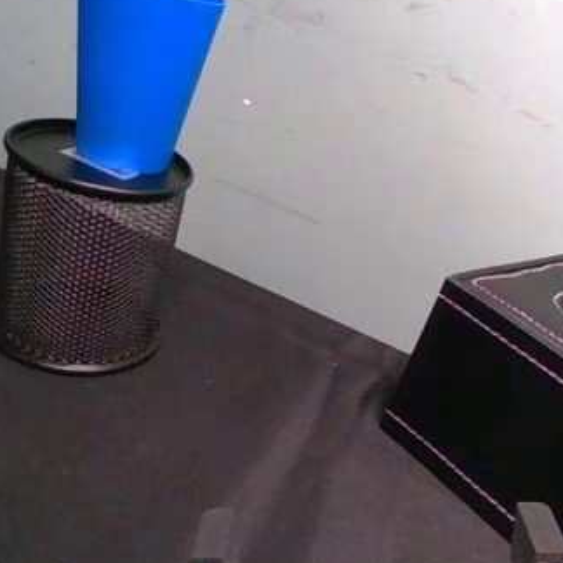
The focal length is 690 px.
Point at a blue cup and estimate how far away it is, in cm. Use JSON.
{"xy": [146, 21], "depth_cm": 27.5}
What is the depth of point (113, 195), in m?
0.29
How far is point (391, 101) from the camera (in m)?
0.65
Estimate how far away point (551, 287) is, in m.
0.35
